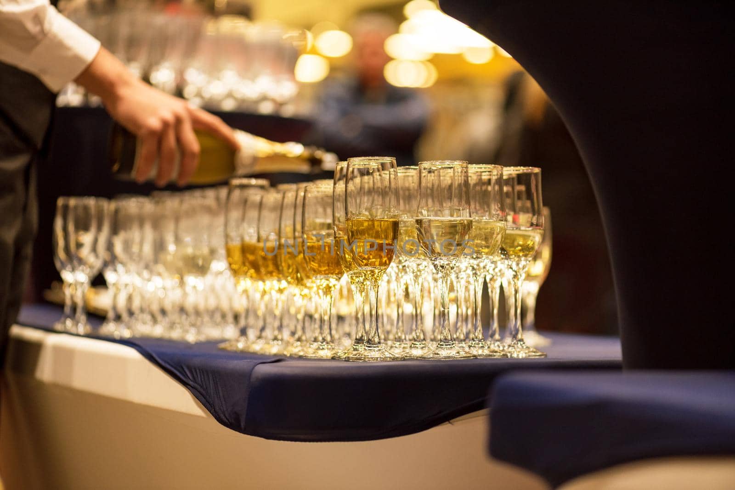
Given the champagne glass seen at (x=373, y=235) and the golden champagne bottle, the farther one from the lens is the golden champagne bottle.
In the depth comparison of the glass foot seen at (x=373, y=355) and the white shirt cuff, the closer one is the glass foot.
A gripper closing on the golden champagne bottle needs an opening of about seven centimetres.
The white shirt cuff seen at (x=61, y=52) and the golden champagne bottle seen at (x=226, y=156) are twenty-nine centimetres apart.
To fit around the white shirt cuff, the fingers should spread eight centimetres.
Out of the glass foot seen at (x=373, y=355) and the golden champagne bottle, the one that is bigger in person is the golden champagne bottle.
